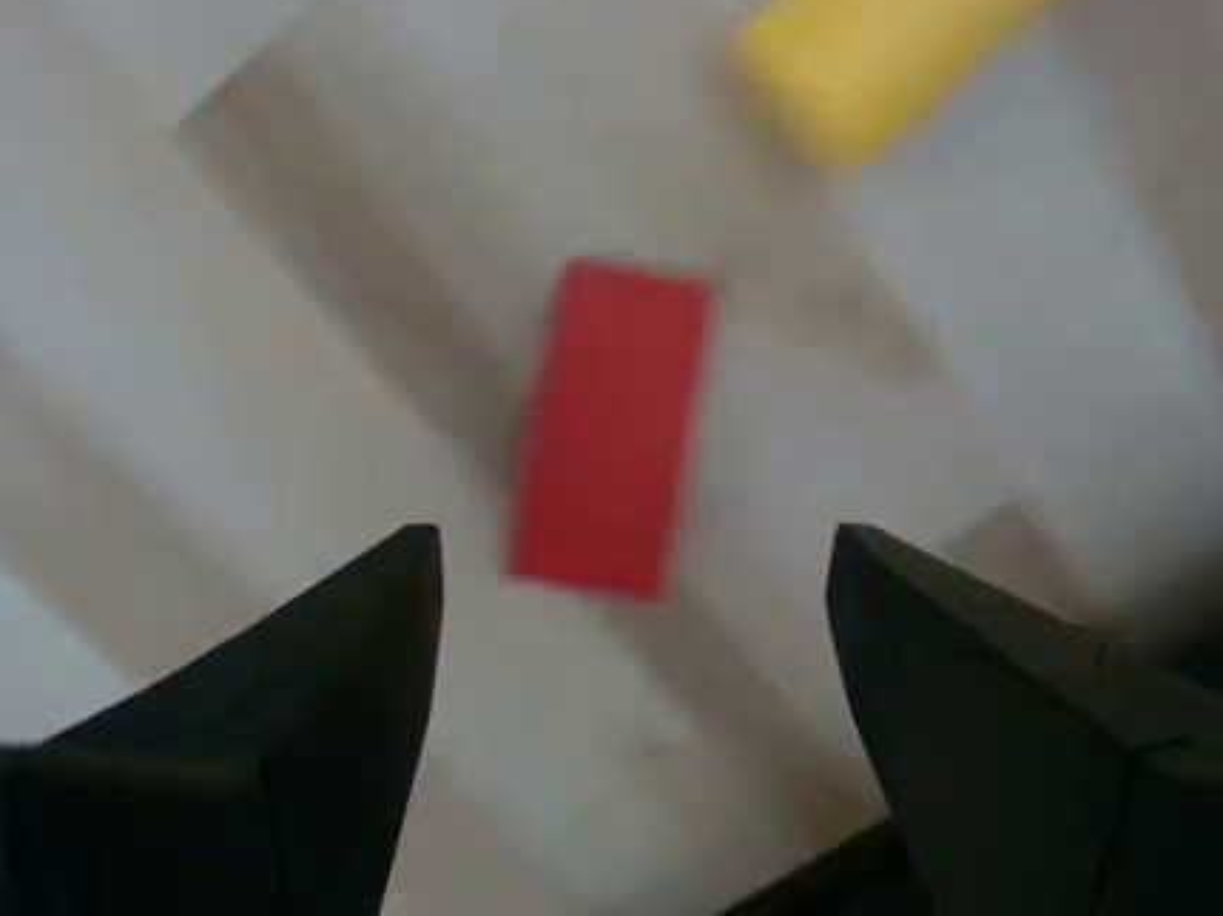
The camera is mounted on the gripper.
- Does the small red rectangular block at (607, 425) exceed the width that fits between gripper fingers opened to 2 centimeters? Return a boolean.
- true
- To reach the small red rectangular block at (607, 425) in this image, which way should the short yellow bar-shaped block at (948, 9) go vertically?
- down
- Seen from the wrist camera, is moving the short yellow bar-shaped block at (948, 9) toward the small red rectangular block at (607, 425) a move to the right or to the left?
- left
